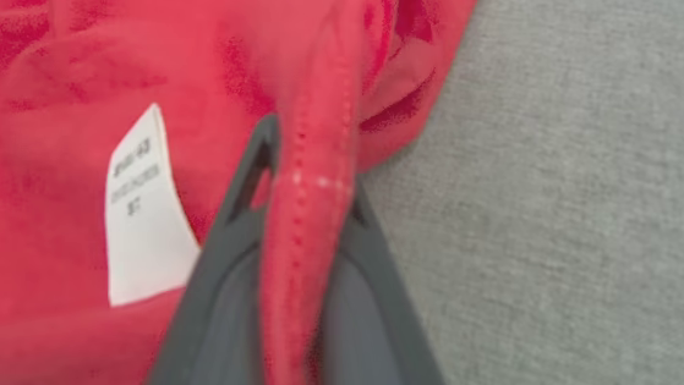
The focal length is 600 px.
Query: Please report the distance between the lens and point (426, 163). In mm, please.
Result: Around 167 mm.
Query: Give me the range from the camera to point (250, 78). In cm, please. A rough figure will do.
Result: Around 16 cm.
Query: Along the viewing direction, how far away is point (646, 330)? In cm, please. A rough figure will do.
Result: Around 14 cm.
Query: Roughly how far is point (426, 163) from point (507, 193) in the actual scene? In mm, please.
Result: Around 22 mm.
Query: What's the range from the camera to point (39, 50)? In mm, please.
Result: Around 166 mm.
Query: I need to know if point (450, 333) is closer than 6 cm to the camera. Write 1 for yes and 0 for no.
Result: 0
